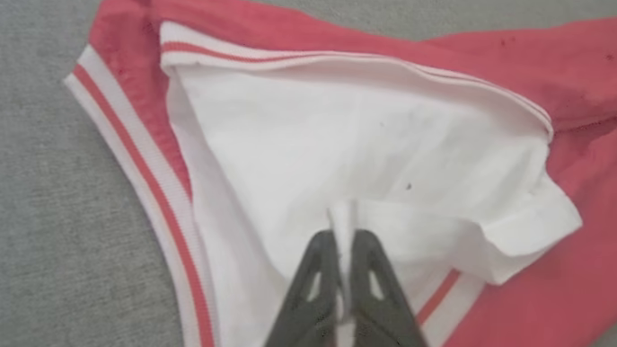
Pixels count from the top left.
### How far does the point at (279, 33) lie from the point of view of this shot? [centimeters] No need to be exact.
The depth is 16cm.

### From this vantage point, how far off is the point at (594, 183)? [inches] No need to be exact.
Roughly 8in from the viewpoint.

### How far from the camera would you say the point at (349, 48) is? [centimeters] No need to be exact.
Depth: 17cm.

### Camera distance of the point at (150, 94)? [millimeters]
The camera is 151mm from the point at (150, 94).

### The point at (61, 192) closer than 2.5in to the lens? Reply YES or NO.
NO.

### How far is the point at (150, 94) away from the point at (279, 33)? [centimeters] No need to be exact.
Roughly 5cm.

